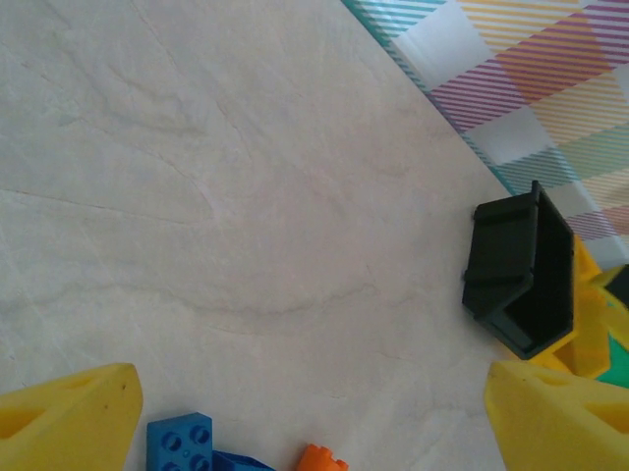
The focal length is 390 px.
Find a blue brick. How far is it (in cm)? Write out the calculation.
Pixel: (180, 444)
Endpoints: (146, 441), (211, 441)
Apparent size = 211 - 146 = 65 px
Actual size ≈ 3.5 cm
Depth = focal length × actual size / apparent size = 390 × 3.5 / 65 = 21.0 cm
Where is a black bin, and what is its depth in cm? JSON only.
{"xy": [519, 270], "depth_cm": 40.4}
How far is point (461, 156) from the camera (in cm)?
51.5
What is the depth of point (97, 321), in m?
0.212
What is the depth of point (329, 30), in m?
0.386
